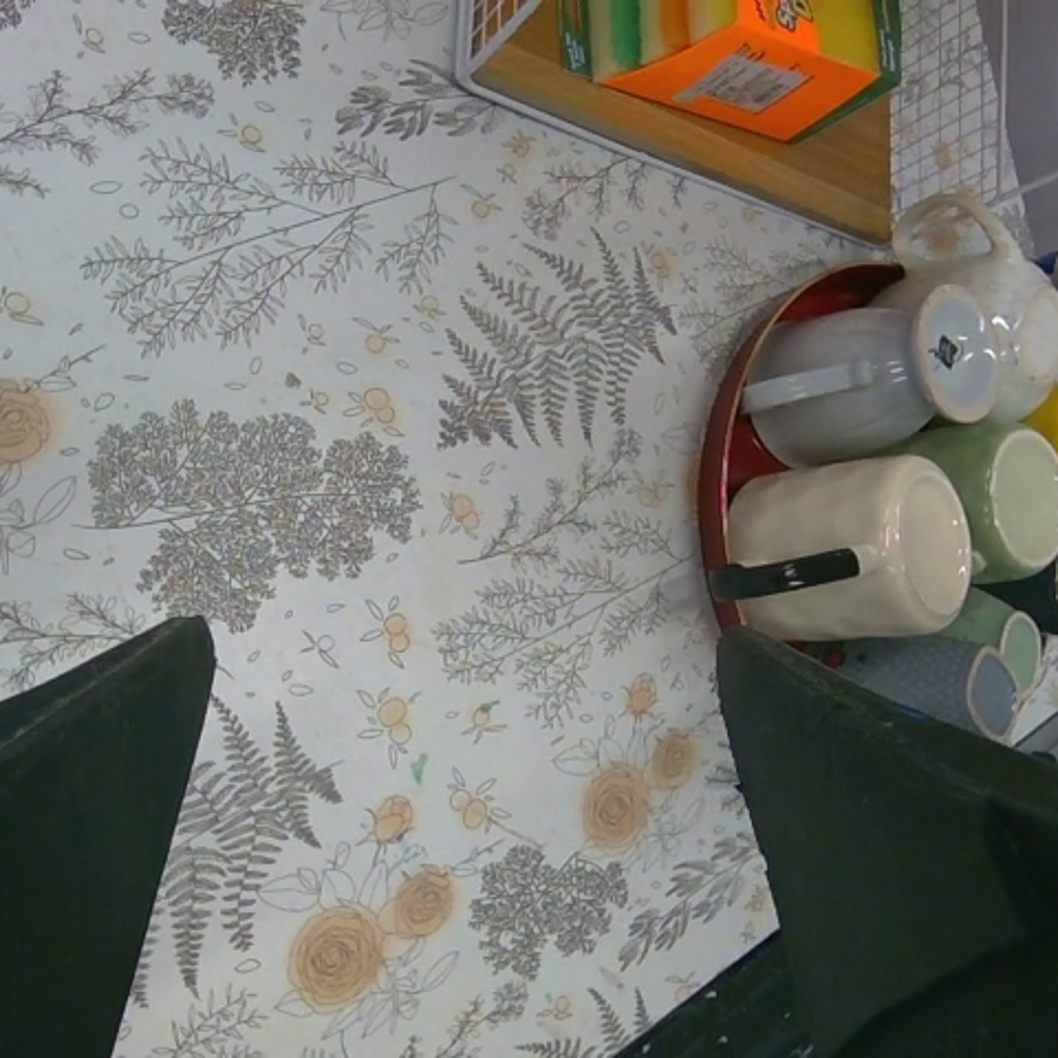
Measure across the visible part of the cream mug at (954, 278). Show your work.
Physical span ≈ 12.4 cm
Endpoints: (898, 224), (1057, 379)
Span in pixels = √((1057 − 898)² + (379 − 224)²) = 222 px
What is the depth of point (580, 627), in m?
0.412
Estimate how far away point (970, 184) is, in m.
0.593
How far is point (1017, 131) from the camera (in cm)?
64.1
